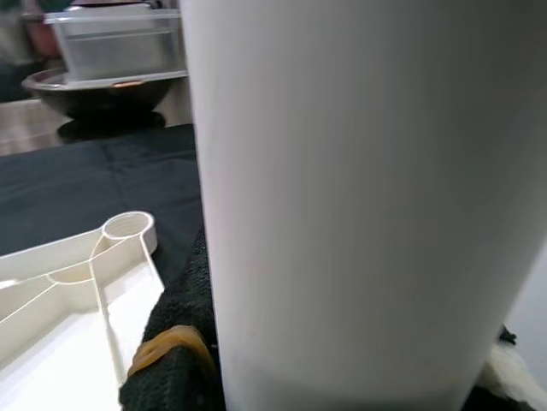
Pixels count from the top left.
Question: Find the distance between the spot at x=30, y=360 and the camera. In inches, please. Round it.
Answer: 10 in

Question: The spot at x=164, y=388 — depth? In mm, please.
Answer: 62 mm

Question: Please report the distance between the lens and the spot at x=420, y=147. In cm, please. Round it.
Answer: 4 cm

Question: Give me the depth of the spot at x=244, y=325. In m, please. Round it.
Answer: 0.06 m

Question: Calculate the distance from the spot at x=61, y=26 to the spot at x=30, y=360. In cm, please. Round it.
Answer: 65 cm

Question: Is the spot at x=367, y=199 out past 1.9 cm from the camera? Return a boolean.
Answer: true

